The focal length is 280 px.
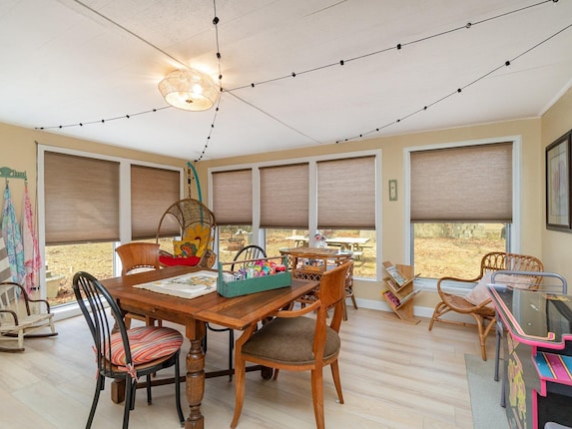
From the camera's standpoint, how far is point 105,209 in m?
4.08

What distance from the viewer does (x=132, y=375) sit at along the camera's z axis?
5.09ft

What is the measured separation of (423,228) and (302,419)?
280 centimetres

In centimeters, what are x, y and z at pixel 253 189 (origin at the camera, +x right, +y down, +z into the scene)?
(-57, -44, 485)

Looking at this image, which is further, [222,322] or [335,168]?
[335,168]

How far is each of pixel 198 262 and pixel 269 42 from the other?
9.70ft

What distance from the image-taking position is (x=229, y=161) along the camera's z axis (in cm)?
510

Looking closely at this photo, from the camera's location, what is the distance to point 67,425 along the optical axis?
1789 mm

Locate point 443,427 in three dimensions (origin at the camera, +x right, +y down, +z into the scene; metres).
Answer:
(0.98, 1.33, 1.73)

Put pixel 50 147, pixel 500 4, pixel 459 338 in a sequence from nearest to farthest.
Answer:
pixel 500 4, pixel 459 338, pixel 50 147

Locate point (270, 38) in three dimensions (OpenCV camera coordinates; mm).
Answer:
(-95, -1047, 1667)

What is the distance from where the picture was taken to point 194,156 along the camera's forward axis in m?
4.99

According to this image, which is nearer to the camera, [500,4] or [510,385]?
[500,4]

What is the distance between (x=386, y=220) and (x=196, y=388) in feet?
9.97

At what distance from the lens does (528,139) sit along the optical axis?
309cm

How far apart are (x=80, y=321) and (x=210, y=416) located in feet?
8.96

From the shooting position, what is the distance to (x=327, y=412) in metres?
1.88

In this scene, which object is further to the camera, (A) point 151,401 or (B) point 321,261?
(B) point 321,261

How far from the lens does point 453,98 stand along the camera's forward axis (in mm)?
2529

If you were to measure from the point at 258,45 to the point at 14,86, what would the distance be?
83.1 inches

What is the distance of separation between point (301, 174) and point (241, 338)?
3.11 meters

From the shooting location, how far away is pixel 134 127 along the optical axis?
3.37m

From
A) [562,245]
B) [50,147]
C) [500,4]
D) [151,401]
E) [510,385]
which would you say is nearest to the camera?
[500,4]
